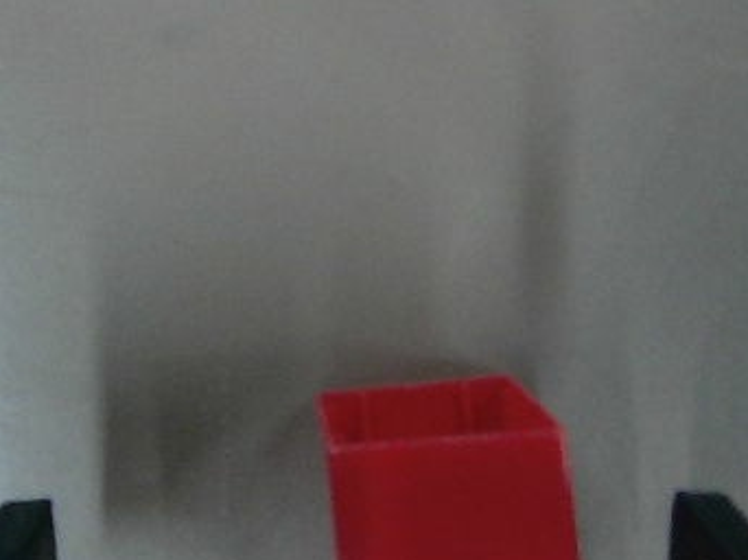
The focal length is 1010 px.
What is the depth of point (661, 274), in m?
0.163
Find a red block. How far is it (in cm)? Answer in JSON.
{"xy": [449, 480], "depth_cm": 13.1}
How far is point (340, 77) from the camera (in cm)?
16.2
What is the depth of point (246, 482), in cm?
16.1
